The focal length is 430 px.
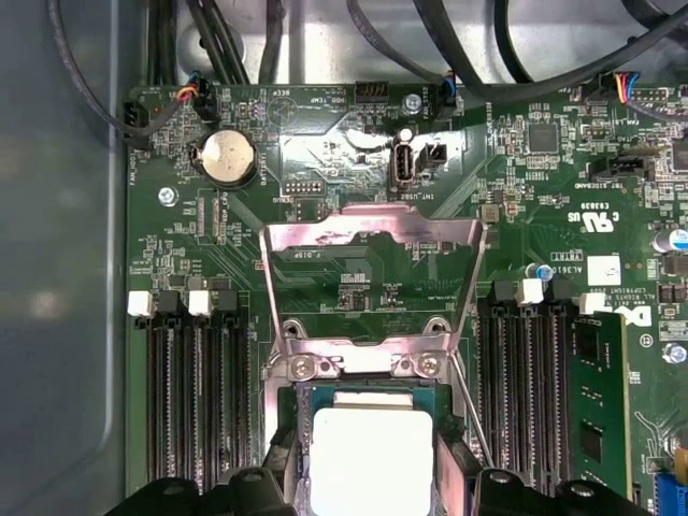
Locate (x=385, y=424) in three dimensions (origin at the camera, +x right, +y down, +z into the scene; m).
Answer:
(0.014, 0.054, 0.143)

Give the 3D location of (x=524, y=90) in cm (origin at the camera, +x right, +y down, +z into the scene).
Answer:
(6.8, -6.5, 15.9)

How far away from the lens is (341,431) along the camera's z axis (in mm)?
145

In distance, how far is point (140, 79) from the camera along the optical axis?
175mm

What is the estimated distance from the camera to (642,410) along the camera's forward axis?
0.164 meters

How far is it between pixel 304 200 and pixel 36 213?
8.6 centimetres

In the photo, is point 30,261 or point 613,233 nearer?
point 30,261

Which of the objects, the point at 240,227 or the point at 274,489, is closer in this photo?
the point at 274,489

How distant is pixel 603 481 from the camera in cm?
14.0

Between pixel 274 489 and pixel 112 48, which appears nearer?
pixel 274 489

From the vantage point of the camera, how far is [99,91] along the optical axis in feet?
0.490

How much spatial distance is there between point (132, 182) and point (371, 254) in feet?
0.316

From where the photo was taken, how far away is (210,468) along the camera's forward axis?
0.158 meters

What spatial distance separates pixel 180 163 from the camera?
16.5 cm

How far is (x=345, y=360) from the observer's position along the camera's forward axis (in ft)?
0.522

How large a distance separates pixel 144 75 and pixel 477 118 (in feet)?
0.458

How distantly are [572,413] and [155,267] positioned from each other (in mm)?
166
